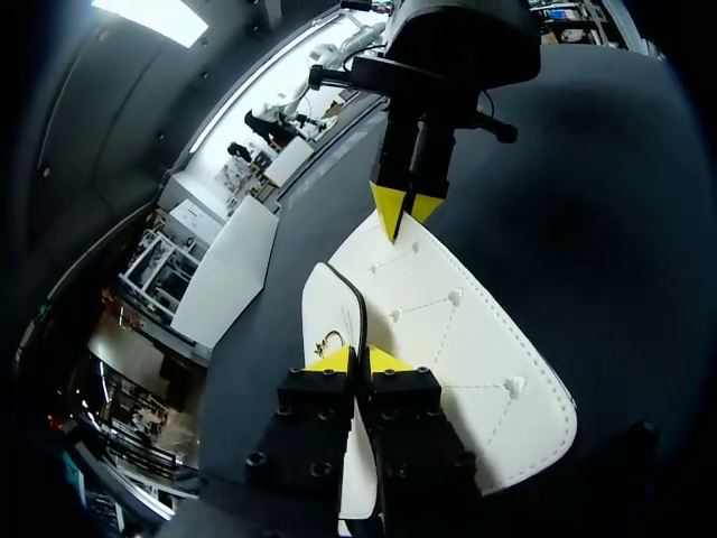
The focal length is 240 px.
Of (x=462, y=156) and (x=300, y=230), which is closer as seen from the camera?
(x=462, y=156)

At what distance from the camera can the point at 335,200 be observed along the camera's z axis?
0.486 metres

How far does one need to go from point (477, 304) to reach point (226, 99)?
5575mm

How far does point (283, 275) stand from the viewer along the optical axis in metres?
0.450

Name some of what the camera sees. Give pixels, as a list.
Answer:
- small metal fitting [329, 337]

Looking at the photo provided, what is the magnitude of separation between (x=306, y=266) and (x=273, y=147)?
15.393 ft

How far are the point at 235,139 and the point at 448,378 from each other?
18.843 feet

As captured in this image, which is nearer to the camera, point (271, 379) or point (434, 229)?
point (434, 229)

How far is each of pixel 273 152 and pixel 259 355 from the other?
16.284ft

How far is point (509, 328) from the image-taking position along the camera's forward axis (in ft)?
0.241

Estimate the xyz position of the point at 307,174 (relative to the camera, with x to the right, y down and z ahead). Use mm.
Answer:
(-233, -429, 1018)

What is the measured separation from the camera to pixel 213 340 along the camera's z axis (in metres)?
0.552

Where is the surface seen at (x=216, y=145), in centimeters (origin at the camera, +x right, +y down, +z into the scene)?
(-319.4, -276.6, 414.7)

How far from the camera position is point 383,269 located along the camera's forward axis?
0.158 m

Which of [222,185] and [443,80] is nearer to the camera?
[443,80]

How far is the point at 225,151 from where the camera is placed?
4294mm

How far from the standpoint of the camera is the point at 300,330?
0.296 metres

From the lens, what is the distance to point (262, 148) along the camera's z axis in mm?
4322
